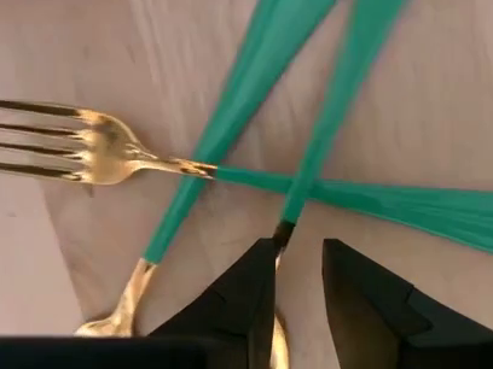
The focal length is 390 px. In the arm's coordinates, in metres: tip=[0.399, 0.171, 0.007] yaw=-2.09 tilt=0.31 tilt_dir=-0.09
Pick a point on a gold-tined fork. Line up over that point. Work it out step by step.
Gold-tined fork: pixel (110, 152)
Spot straight below the gripper: (306, 248)
Error right in the image ≈ -0.059 m
Error up in the image ≈ 0.029 m
Image right, in the arm's axes = (cos(yaw), sin(yaw)) = (cos(-2.09), sin(-2.09)) = (-0.496, -0.868)
Image up, in the arm's axes = (-sin(yaw), cos(yaw)) = (0.868, -0.496)
Move = error right × image right + error up × image up = -0.059 × (-0.496, -0.868) + 0.029 × (0.868, -0.496) = (0.054, 0.037) m
Goal = tip + move = (0.399, 0.171) + (0.054, 0.037) = (0.453, 0.208) m
Distance to move = √(0.054² + 0.037²) = 0.065 m
Lined up before the move (within 0.02 m)? 0.065 ≥ 0.02, so no
